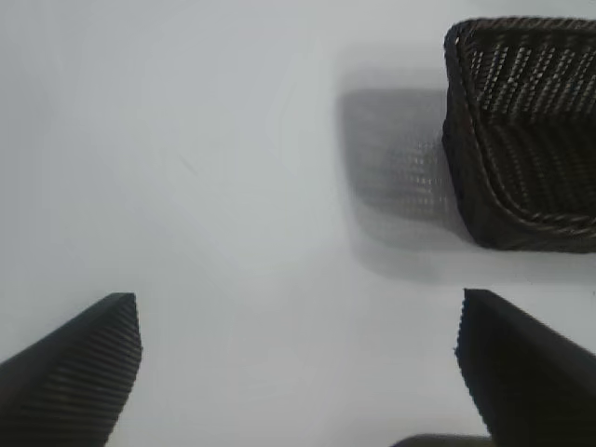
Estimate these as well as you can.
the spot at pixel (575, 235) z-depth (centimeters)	31.6
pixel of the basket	(521, 140)
